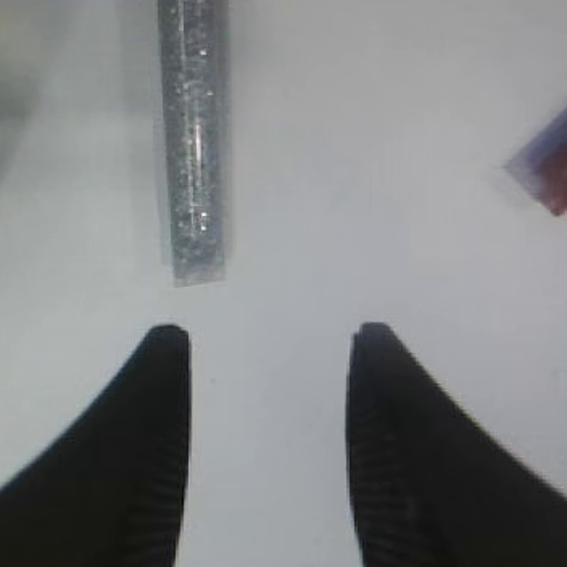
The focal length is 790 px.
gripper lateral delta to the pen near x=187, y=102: 2.0 centimetres left.
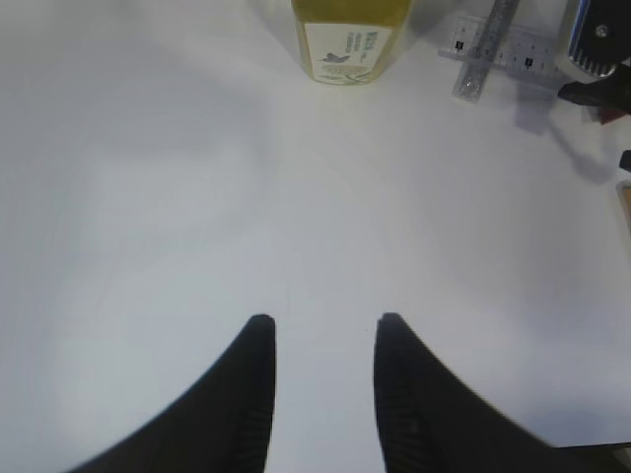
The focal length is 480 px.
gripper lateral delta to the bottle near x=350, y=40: 1.5 centimetres right.
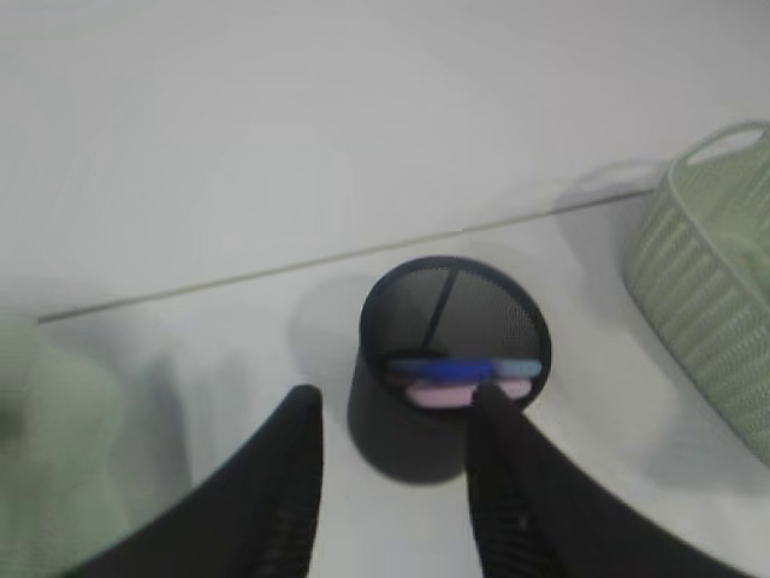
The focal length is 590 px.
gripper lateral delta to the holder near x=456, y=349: 3.4 centimetres right.
